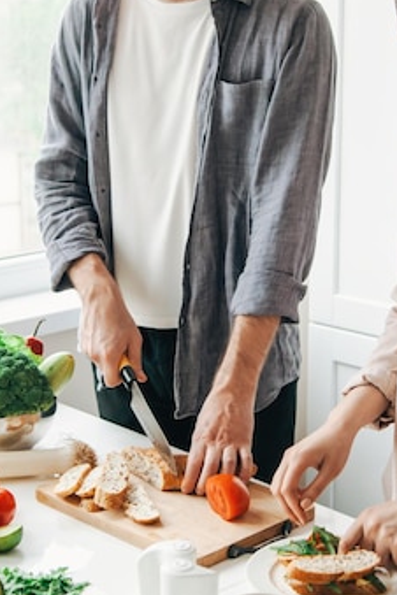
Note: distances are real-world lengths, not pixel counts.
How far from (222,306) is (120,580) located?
2.13 ft

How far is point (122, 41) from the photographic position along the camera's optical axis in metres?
1.97

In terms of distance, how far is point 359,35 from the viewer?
103 inches

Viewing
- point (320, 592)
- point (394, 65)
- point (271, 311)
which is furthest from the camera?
point (394, 65)

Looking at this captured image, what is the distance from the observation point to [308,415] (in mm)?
2962

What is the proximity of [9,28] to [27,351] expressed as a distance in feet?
3.78

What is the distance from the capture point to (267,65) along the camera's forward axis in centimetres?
186

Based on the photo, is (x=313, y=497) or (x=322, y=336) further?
(x=322, y=336)

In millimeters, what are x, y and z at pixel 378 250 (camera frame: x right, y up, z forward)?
(445, 117, 2672)

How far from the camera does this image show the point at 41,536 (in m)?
1.57

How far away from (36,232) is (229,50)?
112cm

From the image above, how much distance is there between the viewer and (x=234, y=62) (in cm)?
188

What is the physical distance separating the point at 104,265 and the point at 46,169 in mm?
257

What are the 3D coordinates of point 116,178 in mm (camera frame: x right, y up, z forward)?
(-151, 220, 1993)

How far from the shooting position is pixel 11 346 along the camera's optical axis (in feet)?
6.13

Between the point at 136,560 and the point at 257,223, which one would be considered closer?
the point at 136,560

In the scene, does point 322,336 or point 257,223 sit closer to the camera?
point 257,223

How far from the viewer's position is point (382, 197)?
2644mm

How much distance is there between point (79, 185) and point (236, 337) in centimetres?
49

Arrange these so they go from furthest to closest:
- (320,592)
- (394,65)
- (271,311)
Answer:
(394,65) > (271,311) > (320,592)

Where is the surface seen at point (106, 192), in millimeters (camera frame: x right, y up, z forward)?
(-171, 196, 2009)

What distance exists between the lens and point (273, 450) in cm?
200

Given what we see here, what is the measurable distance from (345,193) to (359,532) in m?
1.44
